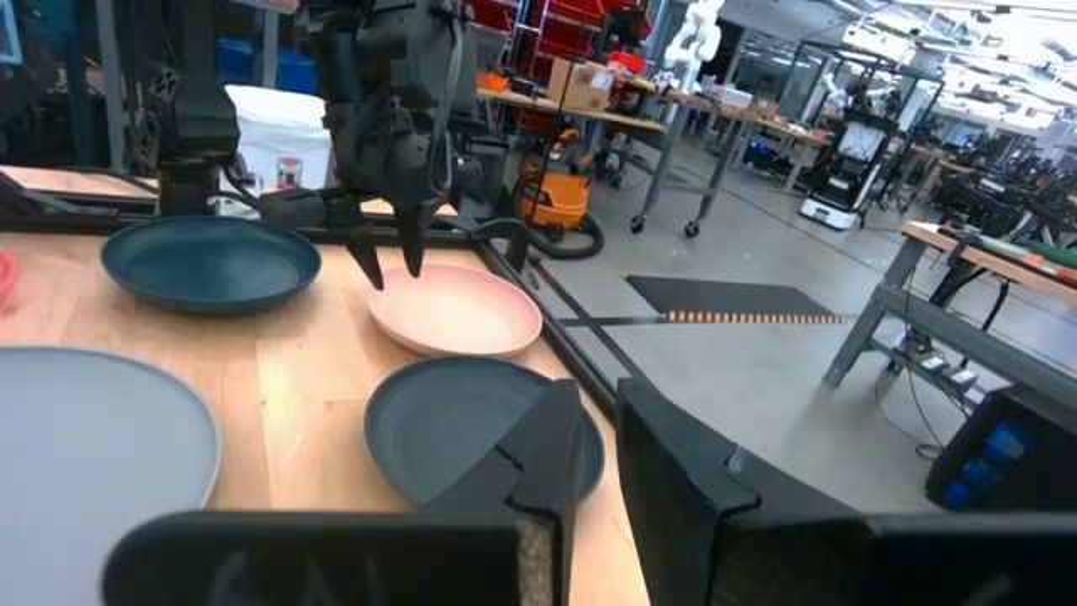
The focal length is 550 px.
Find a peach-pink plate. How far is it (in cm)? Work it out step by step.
Location: (455, 312)
Endpoints: (368, 306), (538, 314)
Span in pixels = √((538 − 368)² + (314 − 306)²) = 170 px
Real span ≈ 18.9 cm
Distance = focal length × real span / span in pixels = 550 × 18.9 / 170 = 61.1 cm
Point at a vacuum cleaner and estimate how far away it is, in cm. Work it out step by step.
Location: (551, 191)
Endpoints: (512, 200), (589, 192)
Span in pixels = √((589 − 512)² + (200 − 192)²) = 77 px
Real span ≈ 46.9 cm
Distance = focal length × real span / span in pixels = 550 × 46.9 / 77 = 335.0 cm
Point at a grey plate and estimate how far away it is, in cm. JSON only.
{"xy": [110, 436], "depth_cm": 35.6}
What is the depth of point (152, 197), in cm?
65.4
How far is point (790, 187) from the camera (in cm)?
592.1
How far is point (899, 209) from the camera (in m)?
5.457
